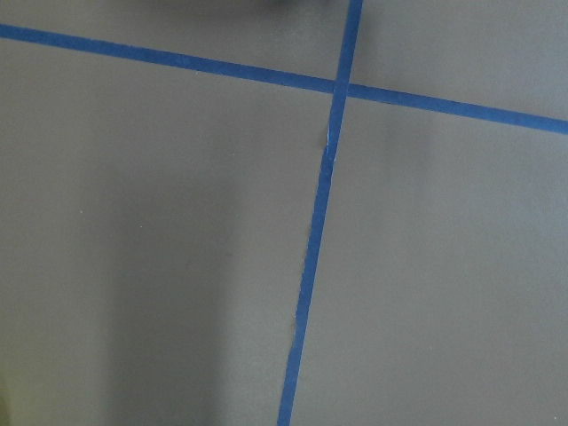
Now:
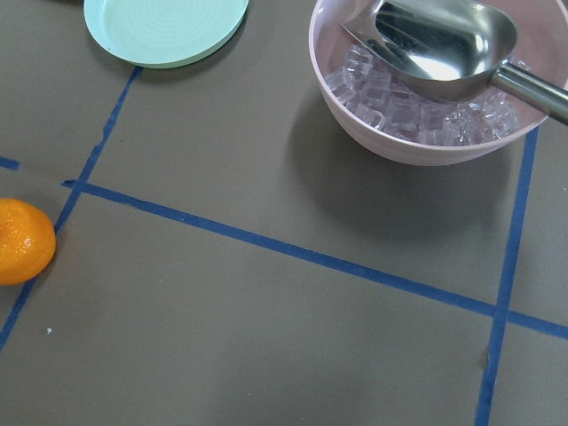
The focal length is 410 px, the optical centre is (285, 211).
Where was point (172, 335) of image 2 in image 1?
out of view
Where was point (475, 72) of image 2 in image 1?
out of view
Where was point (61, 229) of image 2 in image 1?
out of view
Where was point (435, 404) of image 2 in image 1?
[275, 190]
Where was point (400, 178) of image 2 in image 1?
out of view
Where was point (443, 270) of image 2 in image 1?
[277, 47]
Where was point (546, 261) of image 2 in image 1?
[390, 22]
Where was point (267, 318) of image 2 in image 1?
[87, 130]
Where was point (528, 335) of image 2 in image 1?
[368, 107]
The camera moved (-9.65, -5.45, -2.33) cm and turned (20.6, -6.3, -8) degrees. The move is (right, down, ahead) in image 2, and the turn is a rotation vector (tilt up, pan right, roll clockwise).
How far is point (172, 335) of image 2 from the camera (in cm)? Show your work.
In image 1: out of view, so can't triangulate
Depth: about 35.3 cm
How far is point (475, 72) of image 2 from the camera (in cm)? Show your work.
In image 1: out of view, so can't triangulate
Depth: about 30.9 cm
